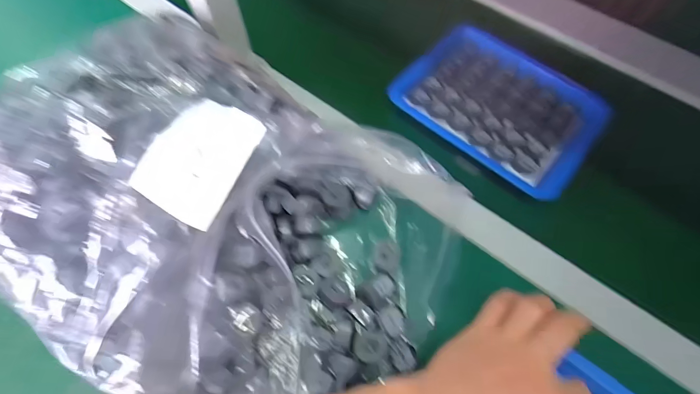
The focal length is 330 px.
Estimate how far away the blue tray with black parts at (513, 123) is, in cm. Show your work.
Opposite edges: (418, 58), (580, 165)
Actual span ~ 24.3 cm
Span in the image = sqrt((580 - 418)**2 + (165 - 58)**2) = 194 px
Depth = focal length * actual span / span in the image = 330 * 24.3 / 194 = 41.3 cm
